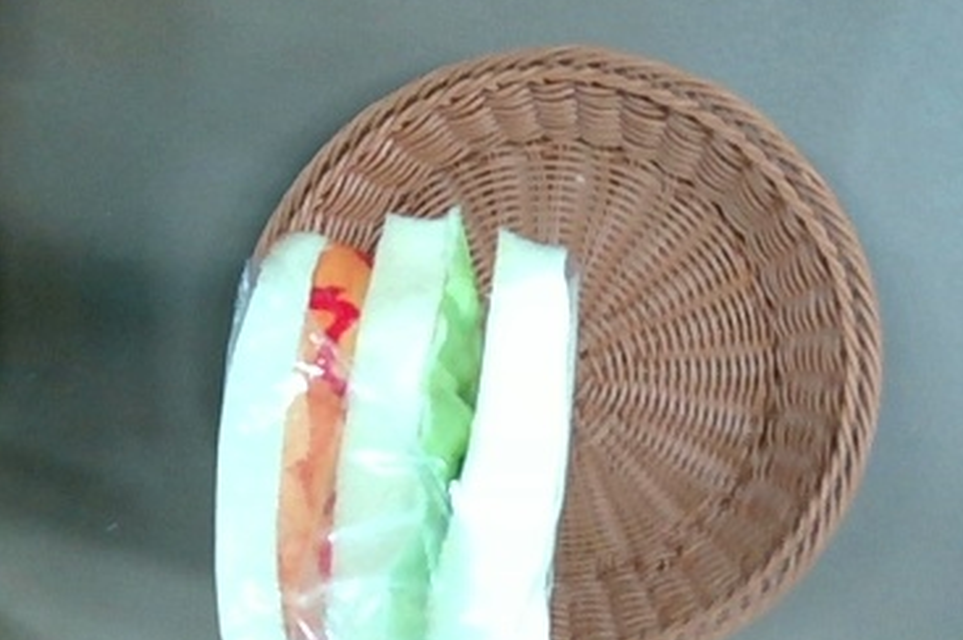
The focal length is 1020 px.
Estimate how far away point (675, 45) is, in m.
0.475
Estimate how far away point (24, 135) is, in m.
0.520
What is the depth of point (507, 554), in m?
0.136
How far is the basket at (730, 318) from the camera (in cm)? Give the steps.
Physical span ≈ 28.0 cm
Opposite edges: (441, 72), (799, 578)
Span in pixels = √((799 - 441)² + (578 - 72)²) = 620 px
Distance from the camera = focal length · physical span / span in pixels = 1020 · 28.0 / 620 = 46.1 cm
